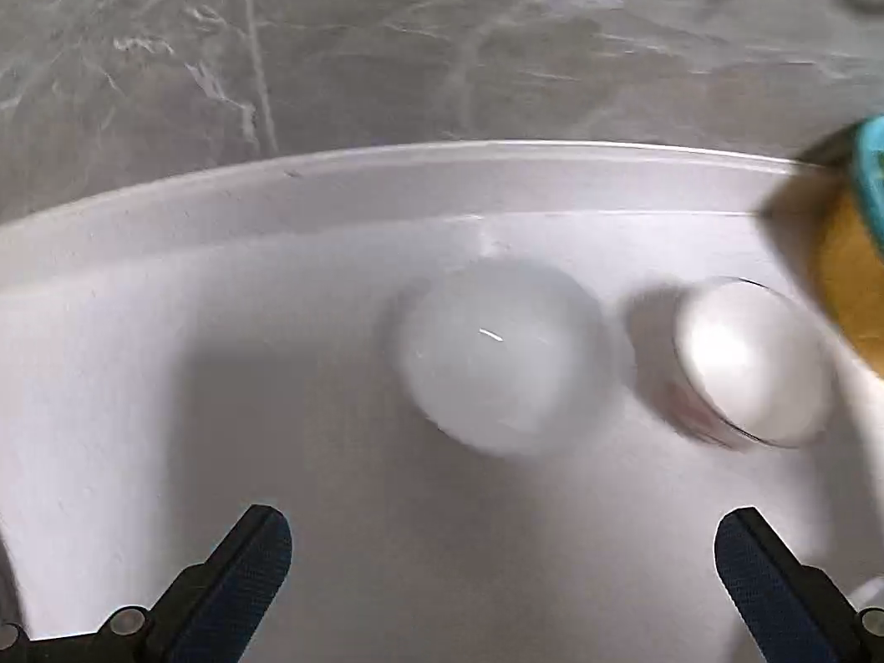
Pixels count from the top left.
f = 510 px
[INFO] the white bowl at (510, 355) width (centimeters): 12.9
